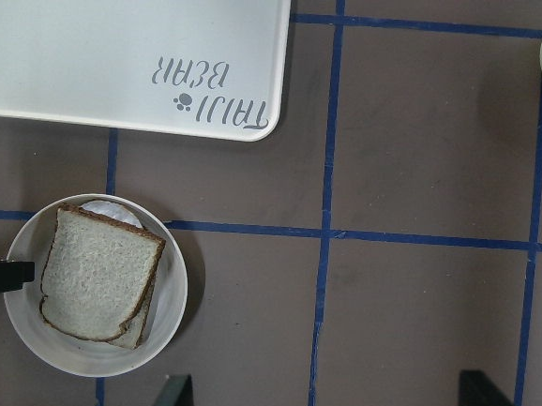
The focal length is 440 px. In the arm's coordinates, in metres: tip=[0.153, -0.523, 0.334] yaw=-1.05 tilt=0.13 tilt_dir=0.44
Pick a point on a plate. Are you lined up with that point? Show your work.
Plate: at (85, 358)
Spot straight below the gripper: (299, 282)
Gap right in the image ≈ -0.242 m
Gap up in the image ≈ -0.079 m
Image right, in the arm's axes = (cos(yaw), sin(yaw)) = (cos(-1.05), sin(-1.05)) = (0.498, -0.867)
Image up, in the arm's axes = (-sin(yaw), cos(yaw)) = (0.867, 0.498)
Move = gap right * image right + gap up * image up = -0.242 * (0.498, -0.867) + (-0.079) * (0.867, 0.498) = (-0.189, 0.170) m
Goal = tip + move = (0.153, -0.523) + (-0.189, 0.170) = (-0.036, -0.353) m
Distance to move = sqrt((-0.189)^2 + 0.170^2) = 0.254 m
Lined up (within 0.02 m)? 0.254 >= 0.02, so no
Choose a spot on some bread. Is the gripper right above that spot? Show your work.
Bread: at (97, 276)
Spot straight below the gripper: (299, 282)
Gap right in the image ≈ -0.210 m
Gap up in the image ≈ 0.017 m
Image right, in the arm's axes = (cos(yaw), sin(yaw)) = (cos(-1.05), sin(-1.05)) = (0.498, -0.867)
Image up, in the arm's axes = (-sin(yaw), cos(yaw)) = (0.867, 0.498)
Move = gap right * image right + gap up * image up = -0.210 * (0.498, -0.867) + 0.017 * (0.867, 0.498) = (-0.090, 0.191) m
Goal = tip + move = (0.153, -0.523) + (-0.090, 0.191) = (0.063, -0.332) m
Distance to move = sqrt((-0.090)^2 + 0.191^2) = 0.211 m
Lined up (within 0.02 m)? 0.211 >= 0.02, so no
